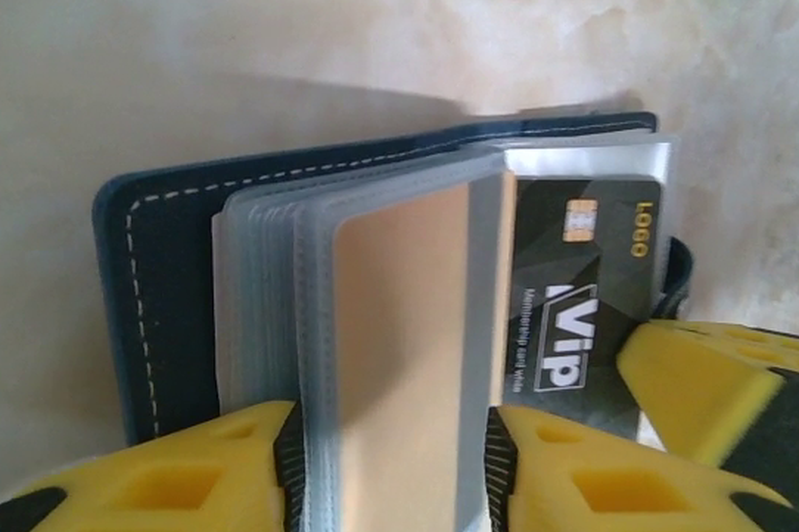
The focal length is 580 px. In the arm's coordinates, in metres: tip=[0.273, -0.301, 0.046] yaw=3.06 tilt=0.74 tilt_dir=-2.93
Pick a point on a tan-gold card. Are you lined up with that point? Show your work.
Tan-gold card: at (403, 350)
Where the gripper would land if lowered straight down: (372, 413)
Gap right in the picture ≈ 0.008 m
Gap up in the picture ≈ 0.009 m
Picture right, in the arm's axes = (cos(yaw), sin(yaw)) = (cos(3.06), sin(3.06)) = (-0.997, 0.082)
Picture up, in the arm's axes = (-sin(yaw), cos(yaw)) = (-0.082, -0.997)
Move = gap right * picture right + gap up * picture up = 0.008 * (-0.997, 0.082) + 0.009 * (-0.082, -0.997) = (-0.009, -0.008) m
New position = tip + move = (0.273, -0.301) + (-0.009, -0.008) = (0.264, -0.309) m
Distance to move = sqrt((-0.009)^2 + (-0.008)^2) = 0.012 m
Lined up (within 0.02 m)? 0.012 < 0.02, so yes
